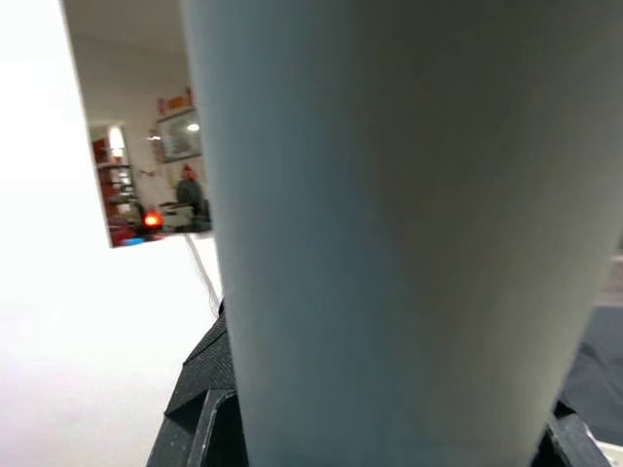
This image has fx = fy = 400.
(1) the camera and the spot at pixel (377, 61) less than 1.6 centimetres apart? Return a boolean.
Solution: false
